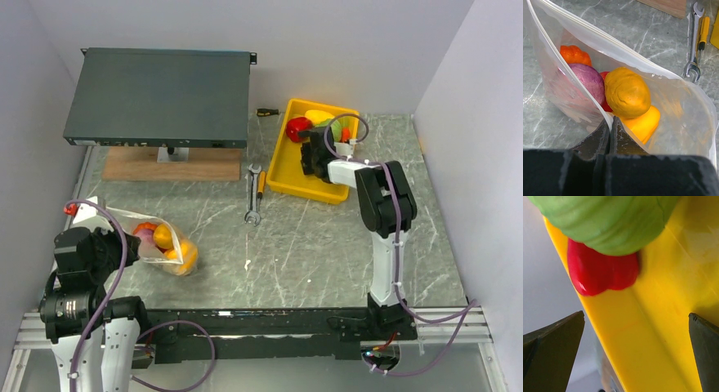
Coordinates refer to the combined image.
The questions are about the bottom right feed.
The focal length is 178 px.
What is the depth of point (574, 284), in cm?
16.5
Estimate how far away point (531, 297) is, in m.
0.330
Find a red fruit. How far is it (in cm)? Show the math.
Pixel: (601, 271)
Opposite edges: (567, 265), (634, 280)
Size in the image = sqrt((634 - 567)^2 + (280 - 265)^2) = 69 px
True size ≈ 6.5 cm
Distance from the camera = focal length * true size / size in the image = 178 * 6.5 / 69 = 16.8 cm
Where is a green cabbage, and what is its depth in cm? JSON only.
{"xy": [609, 216], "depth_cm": 7.5}
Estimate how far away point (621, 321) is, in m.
0.209
